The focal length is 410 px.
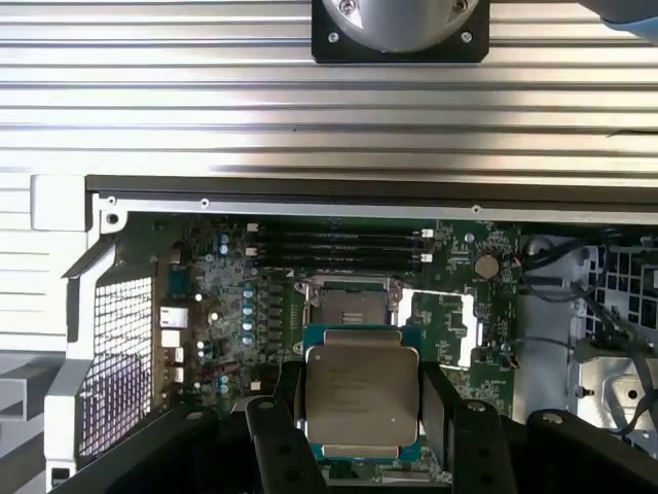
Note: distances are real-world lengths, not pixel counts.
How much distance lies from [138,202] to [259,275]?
16.2 cm

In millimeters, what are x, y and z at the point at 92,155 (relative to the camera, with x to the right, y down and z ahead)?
(-229, -92, 387)

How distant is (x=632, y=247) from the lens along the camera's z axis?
303mm

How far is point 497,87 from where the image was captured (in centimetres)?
36.3

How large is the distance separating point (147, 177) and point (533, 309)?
334 mm

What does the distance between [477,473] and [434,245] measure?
286 mm

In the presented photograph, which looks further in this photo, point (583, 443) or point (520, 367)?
point (520, 367)

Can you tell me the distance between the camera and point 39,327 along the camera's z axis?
15.60 inches

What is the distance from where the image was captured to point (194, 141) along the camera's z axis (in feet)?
1.248

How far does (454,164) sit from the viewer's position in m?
0.366

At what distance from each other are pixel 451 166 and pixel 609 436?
0.298 m

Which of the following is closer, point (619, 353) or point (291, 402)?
point (291, 402)

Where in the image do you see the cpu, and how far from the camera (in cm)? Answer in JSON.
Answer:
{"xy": [361, 395], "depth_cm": 15.5}

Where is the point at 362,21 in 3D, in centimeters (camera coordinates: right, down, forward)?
(2.7, -19.4, 33.9)

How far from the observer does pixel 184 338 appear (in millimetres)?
348

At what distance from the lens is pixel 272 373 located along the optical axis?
0.358 metres

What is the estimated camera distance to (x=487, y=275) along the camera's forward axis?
0.348 meters

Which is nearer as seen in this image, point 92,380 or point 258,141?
point 92,380
